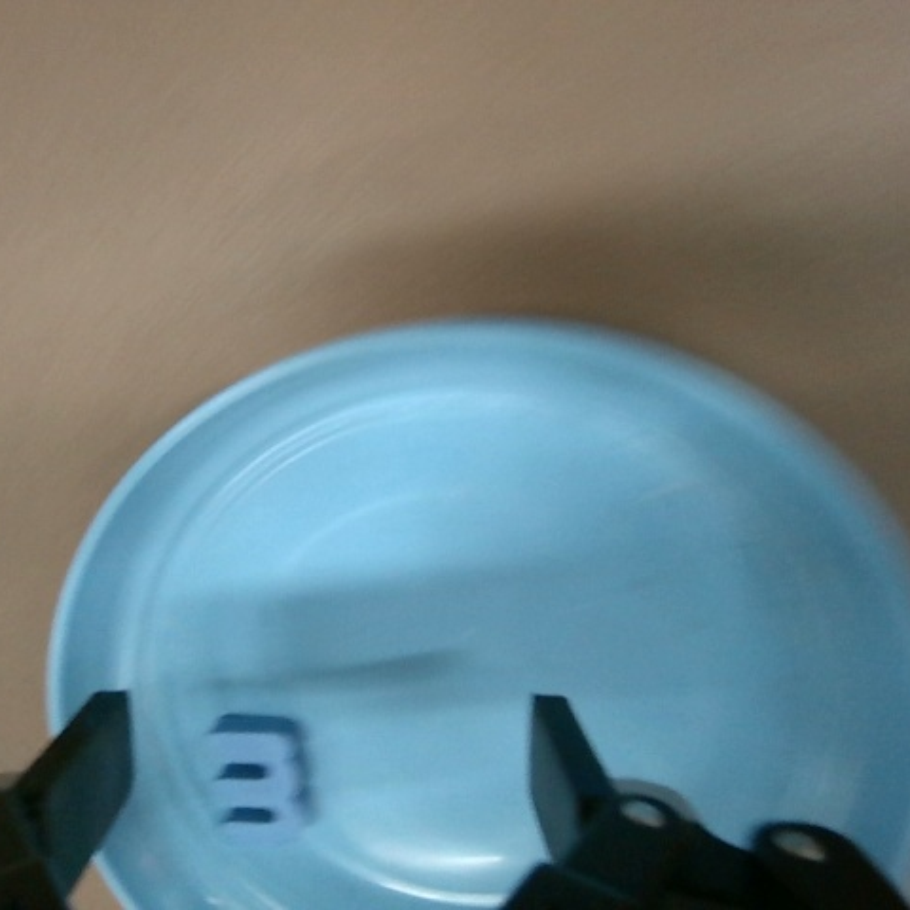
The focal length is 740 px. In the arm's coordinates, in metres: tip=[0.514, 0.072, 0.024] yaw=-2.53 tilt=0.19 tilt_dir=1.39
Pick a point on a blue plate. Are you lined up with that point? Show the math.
Blue plate: at (421, 526)
Where the gripper would land: (349, 680)
Gap right in the image: about 0.019 m
Gap up in the image: about 0.043 m
Image right, in the arm's axes = (cos(yaw), sin(yaw)) = (cos(-2.53), sin(-2.53)) = (-0.819, -0.574)
Image up, in the arm's axes = (-sin(yaw), cos(yaw)) = (0.574, -0.819)
Move = gap right * image right + gap up * image up = 0.019 * (-0.819, -0.574) + 0.043 * (0.574, -0.819) = (0.009, -0.046) m
Goal = tip + move = (0.514, 0.072) + (0.009, -0.046) = (0.523, 0.026) m
Length of the move = sqrt(0.009^2 + (-0.046)^2) = 0.047 m
Lined up (within 0.02 m)? 0.047 >= 0.02, so no
